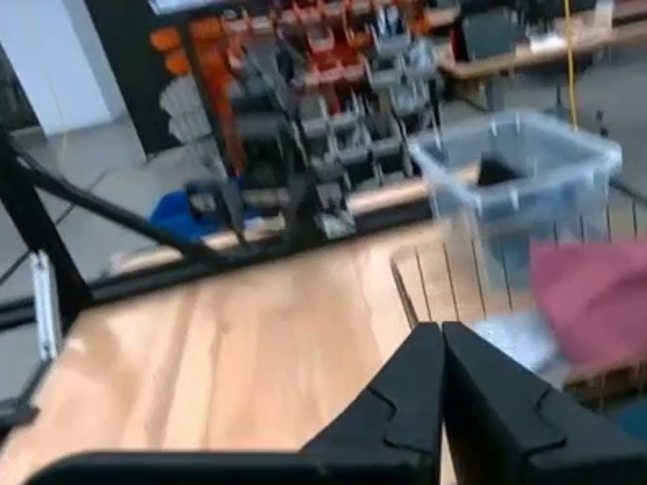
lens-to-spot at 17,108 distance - 5.3 m.
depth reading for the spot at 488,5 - 2.3 m.
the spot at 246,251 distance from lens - 0.9 m.
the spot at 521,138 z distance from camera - 0.7 m.
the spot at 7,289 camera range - 3.2 m.
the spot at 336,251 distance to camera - 0.8 m.
